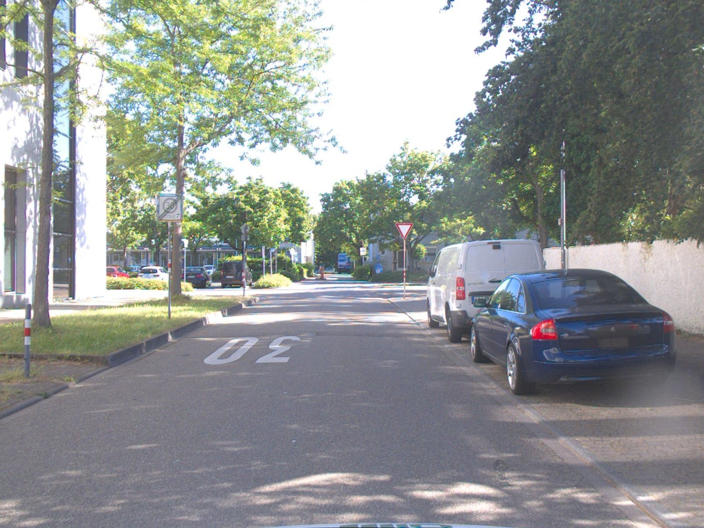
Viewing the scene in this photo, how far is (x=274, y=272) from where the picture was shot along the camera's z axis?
193 feet

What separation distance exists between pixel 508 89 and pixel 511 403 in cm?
333

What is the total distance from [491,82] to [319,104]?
64.1 feet

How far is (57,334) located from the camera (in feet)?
42.0

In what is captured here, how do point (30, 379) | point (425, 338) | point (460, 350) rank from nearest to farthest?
1. point (30, 379)
2. point (460, 350)
3. point (425, 338)

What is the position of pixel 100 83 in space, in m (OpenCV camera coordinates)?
(-5.73, -3.93, 16.26)

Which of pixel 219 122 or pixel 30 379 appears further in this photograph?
pixel 219 122

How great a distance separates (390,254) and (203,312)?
165 feet

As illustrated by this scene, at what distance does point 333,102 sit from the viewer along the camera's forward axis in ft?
84.2

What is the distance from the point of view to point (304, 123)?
26062 mm

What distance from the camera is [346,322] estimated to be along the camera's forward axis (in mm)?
18453

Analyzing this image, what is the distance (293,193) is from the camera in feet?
195

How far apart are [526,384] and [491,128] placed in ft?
9.48

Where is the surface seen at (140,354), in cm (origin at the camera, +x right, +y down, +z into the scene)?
(-373, 152, 1258)

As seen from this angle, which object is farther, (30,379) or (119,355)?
(119,355)

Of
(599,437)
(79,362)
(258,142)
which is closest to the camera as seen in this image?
(599,437)

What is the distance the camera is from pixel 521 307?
8827 millimetres

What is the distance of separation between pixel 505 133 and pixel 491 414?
279 cm

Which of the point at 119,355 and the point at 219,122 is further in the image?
the point at 219,122

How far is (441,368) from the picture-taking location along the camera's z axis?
1076cm

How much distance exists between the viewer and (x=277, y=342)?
13816 mm

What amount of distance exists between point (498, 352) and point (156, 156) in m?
19.2

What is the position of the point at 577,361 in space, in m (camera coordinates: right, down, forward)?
(2.41, 0.99, 7.60)
